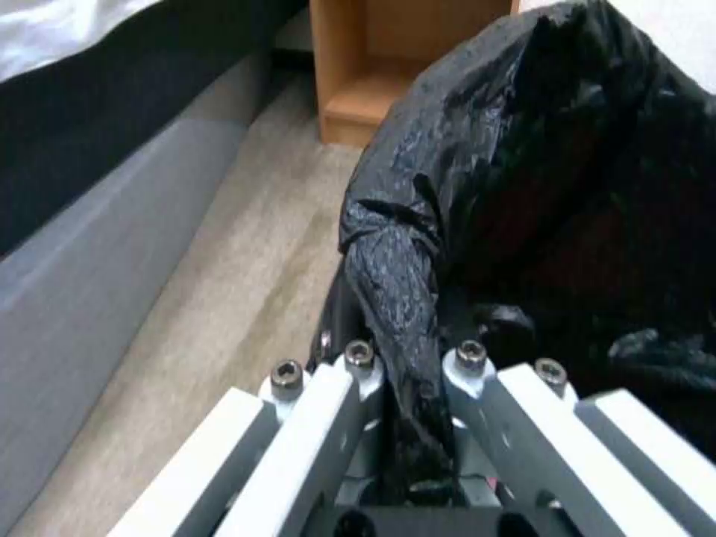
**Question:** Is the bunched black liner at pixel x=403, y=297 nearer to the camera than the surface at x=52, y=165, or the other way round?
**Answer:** the bunched black liner at pixel x=403, y=297

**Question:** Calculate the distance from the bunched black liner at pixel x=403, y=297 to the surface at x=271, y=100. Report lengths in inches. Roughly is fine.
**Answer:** approximately 40 in

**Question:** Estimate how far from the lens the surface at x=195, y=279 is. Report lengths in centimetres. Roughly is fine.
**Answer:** approximately 62 cm

